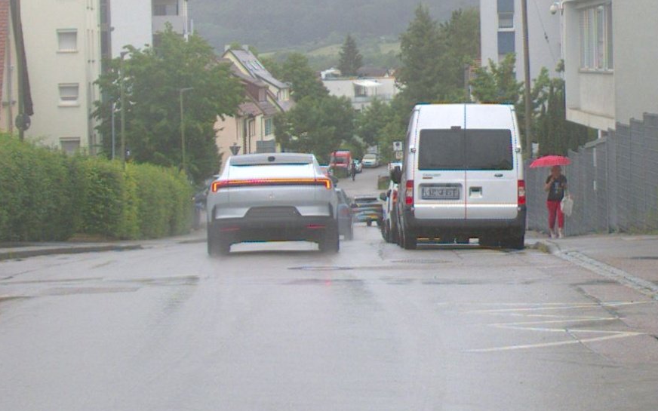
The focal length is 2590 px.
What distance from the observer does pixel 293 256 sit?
123 feet

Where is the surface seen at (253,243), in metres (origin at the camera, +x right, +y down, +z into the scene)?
(-1.11, 0.55, 37.73)

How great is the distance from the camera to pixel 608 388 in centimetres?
1531

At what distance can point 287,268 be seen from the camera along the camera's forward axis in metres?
37.6

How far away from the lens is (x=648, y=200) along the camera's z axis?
1991 inches

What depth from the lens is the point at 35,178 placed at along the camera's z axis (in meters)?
55.7

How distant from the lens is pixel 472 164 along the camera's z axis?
40.6 metres

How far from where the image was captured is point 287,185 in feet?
123

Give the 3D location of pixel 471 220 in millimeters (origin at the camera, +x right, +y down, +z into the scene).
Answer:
(2235, 240, 40599)

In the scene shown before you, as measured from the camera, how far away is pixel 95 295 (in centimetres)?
2578

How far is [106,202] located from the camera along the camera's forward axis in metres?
68.0
